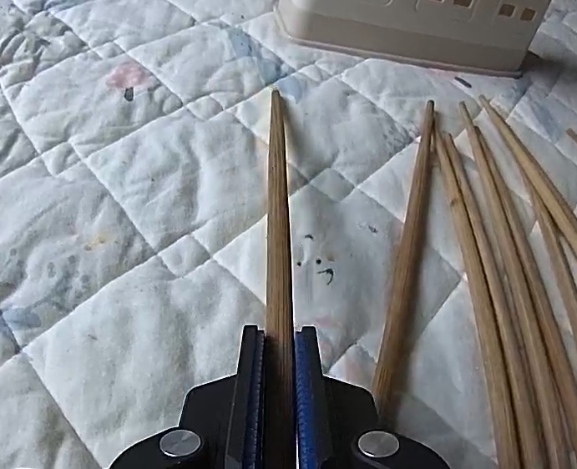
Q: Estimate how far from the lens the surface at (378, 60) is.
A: About 31.8 cm
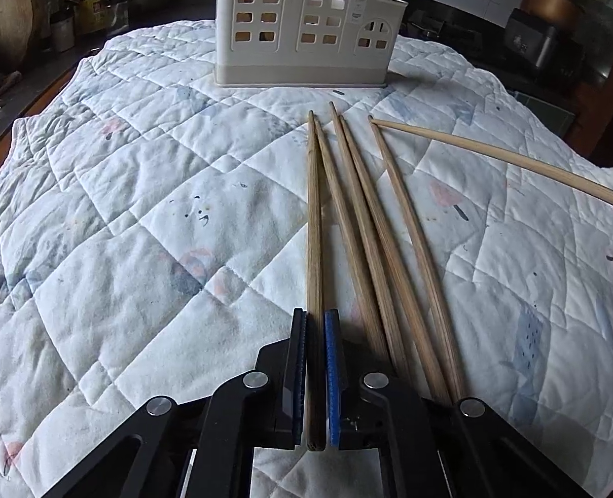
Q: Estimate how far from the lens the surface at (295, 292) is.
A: About 14.2 cm
